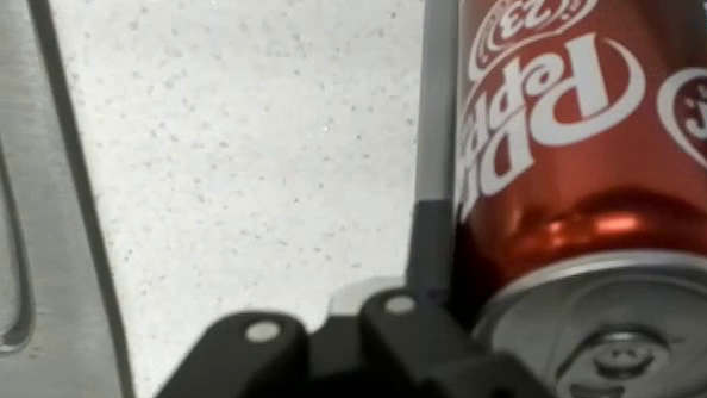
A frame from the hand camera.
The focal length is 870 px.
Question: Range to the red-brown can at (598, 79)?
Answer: approximately 149 millimetres

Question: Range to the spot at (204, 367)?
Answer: approximately 112 millimetres

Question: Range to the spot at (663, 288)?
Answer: approximately 132 millimetres

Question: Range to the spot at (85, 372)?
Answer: approximately 428 millimetres

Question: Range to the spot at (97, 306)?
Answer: approximately 400 millimetres

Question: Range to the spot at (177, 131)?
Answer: approximately 341 millimetres

